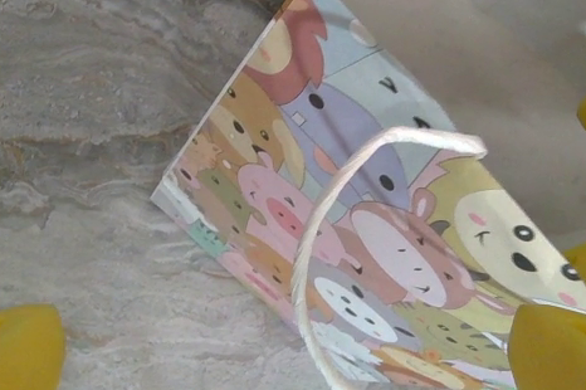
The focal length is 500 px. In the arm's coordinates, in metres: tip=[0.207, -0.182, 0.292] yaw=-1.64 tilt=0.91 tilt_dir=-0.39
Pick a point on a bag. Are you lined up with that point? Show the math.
Bag: at (263, 196)
Going straight down, the gripper lands at: (133, 346)
Gap right in the image ≈ 0.040 m
Gap up in the image ≈ 0.068 m
Image right, in the arm's axes = (cos(yaw), sin(yaw)) = (cos(-1.64), sin(-1.64)) = (-0.069, -0.998)
Image up, in the arm's axes = (-sin(yaw), cos(yaw)) = (0.998, -0.069)
Move = gap right · image right + gap up · image up = 0.040 · (-0.069, -0.998) + 0.068 · (0.998, -0.069) = (0.065, -0.045) m
Target = tip + move = (0.207, -0.182) + (0.065, -0.045) = (0.272, -0.227) m
Distance to move = √(0.065² + (-0.045)²) = 0.079 m
Lined up (within 0.02 m)? 0.079 ≥ 0.02, so no
